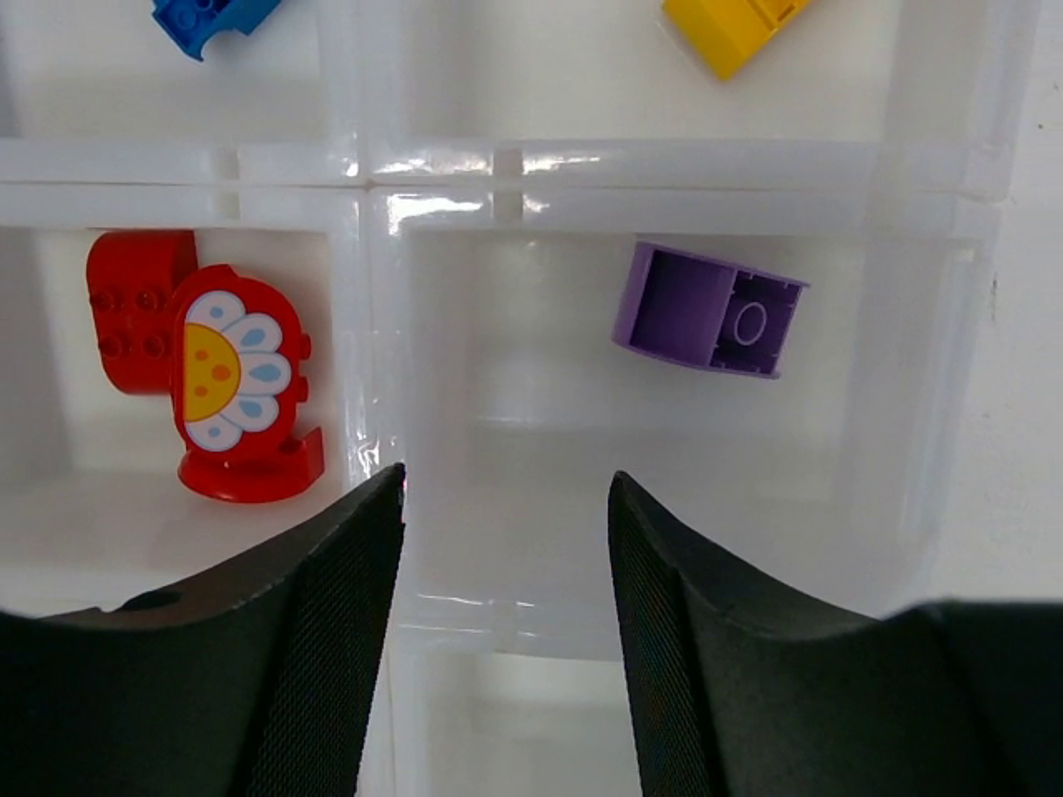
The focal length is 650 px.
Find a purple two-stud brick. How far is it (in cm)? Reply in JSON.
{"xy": [695, 311], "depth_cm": 18.8}
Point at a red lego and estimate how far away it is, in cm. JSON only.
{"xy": [208, 336], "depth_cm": 20.5}
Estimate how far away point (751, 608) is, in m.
0.07
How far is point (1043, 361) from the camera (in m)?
0.23
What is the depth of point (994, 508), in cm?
24.8
